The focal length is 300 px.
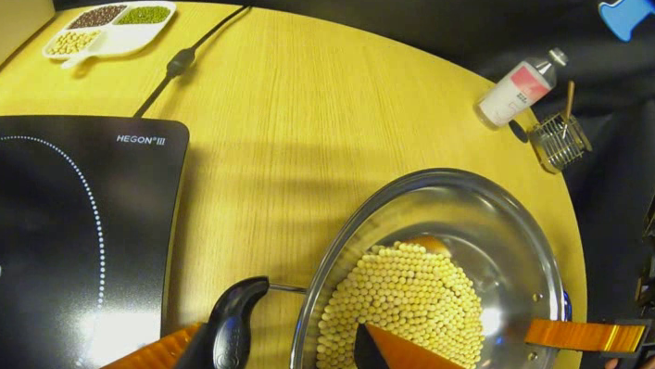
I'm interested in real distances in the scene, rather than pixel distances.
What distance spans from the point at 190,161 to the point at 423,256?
212 mm

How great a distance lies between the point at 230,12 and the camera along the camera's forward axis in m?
0.328

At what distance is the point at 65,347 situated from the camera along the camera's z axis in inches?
3.42

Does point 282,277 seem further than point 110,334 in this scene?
Yes

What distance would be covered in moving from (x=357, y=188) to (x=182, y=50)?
232 millimetres

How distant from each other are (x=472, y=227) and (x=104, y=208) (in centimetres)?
27.8

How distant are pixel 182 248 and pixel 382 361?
0.156 metres

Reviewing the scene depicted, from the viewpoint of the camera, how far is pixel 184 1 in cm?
31.5

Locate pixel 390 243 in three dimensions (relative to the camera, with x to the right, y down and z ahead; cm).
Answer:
(5.1, 5.2, 22.6)

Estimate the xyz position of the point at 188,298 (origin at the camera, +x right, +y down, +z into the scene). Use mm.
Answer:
(-94, 88, 172)

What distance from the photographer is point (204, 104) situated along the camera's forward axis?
0.825 ft

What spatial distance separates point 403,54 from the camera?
412 millimetres

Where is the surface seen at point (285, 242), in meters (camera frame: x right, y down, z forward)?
(-0.031, 0.049, 0.217)

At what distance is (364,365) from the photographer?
11.8 cm

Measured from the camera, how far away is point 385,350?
0.360 ft

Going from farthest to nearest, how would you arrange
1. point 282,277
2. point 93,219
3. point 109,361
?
point 282,277 → point 93,219 → point 109,361

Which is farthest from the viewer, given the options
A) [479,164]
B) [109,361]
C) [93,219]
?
[479,164]

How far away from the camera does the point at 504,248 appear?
237mm

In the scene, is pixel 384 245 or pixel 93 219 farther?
pixel 384 245

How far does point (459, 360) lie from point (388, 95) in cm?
33.5

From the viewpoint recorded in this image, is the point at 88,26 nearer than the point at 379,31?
Yes

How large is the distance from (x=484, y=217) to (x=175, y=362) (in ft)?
0.821

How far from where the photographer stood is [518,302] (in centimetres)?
22.6
